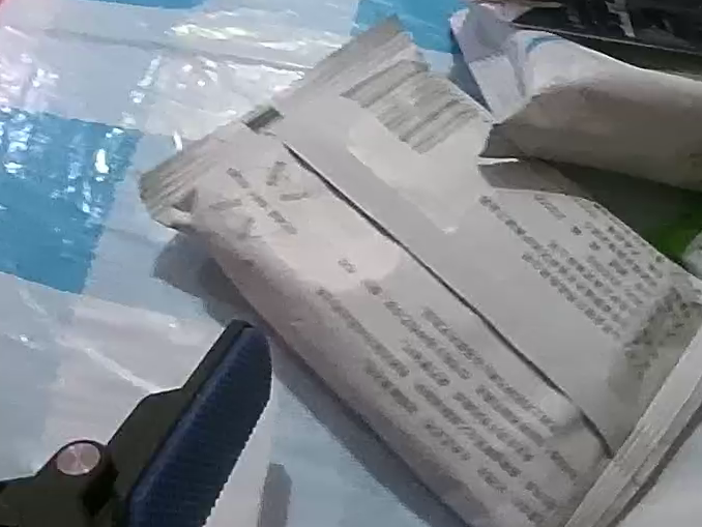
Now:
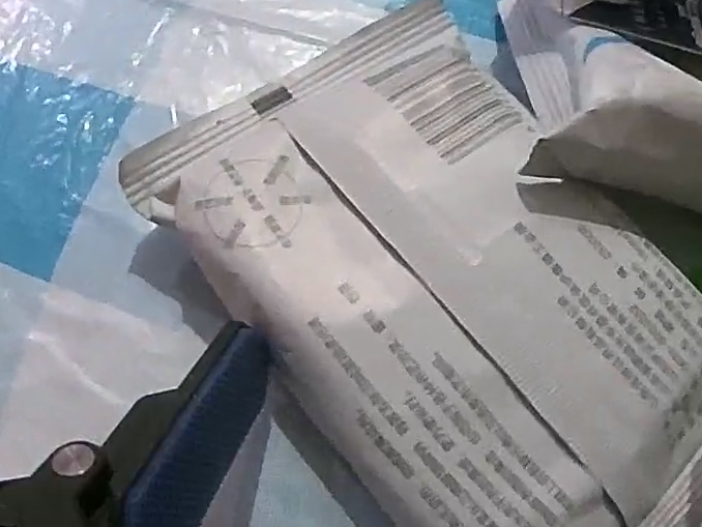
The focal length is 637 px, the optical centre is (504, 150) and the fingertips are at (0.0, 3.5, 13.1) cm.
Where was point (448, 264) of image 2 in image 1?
[429, 235]
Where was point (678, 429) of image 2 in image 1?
[644, 360]
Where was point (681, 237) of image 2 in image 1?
[631, 201]
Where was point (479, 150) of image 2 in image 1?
[445, 141]
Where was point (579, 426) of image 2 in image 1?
[555, 359]
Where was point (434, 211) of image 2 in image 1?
[413, 194]
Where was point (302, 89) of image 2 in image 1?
[288, 107]
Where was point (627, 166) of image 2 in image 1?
[573, 142]
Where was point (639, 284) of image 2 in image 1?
[593, 239]
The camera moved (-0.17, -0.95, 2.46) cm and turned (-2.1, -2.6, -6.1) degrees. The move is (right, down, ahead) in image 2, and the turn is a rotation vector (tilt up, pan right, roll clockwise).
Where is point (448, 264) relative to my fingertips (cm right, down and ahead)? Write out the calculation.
Same point in image 1: (429, 235)
Lens distortion: small
Without the rotation = (429, 235) rotated by (2.1, 2.6, 6.1) degrees = (451, 204)
Disparity in y = 204 - 264 = -60 px
Pixels from centre = 204 - 150 = 54 px
Depth = (focal length · move down - pixels from centre · move ahead) / disparity = (637 · (-0.95) - 54 · 2.46) / (-60) = (-605.15 - 132.84) / (-60) = -737.99 / (-60) = 12.3 cm
Right of the camera = (x - centre x) · depth / focal length = (448 - 504) · 12.3 / 637 = -1.1 cm
Down from the camera = (y - centre y) · depth / focal length = (264 - 150) · 12.3 / 637 = 2.2 cm
Offset = (right, down, depth) - fingertips = (-1.1, 2.2, 12.3) - (0.0, 3.5, 13.1) = (-1.1, -1.3, -0.8) cm
Between the fingers? maybe
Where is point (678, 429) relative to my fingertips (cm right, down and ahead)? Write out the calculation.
Same point in image 1: (644, 360)
Lens distortion: too large to triangulate
Estimated depth ≈ 12.2 cm
Right of the camera ≈ 3.7 cm
Down from the camera ≈ 5.9 cm
Offset = (right, down, depth) - fingertips = (3.7, 5.9, 12.2) - (0.0, 3.5, 13.1) = (3.7, 2.4, -0.9) cm
Between the fingers? no
